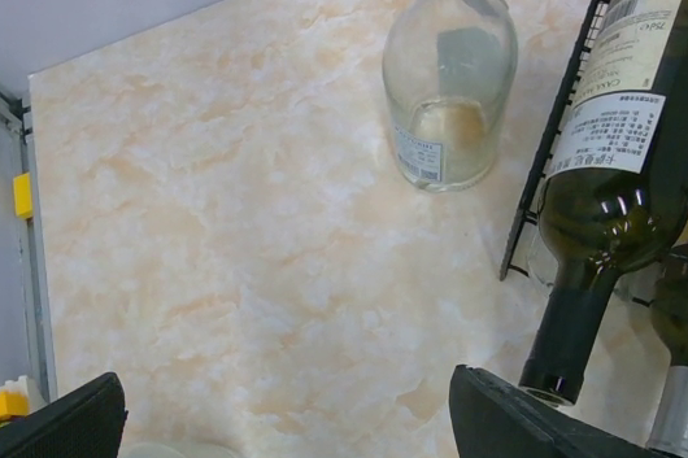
the wine bottle at (630, 152) offset left or right:
Right 6.7 inches
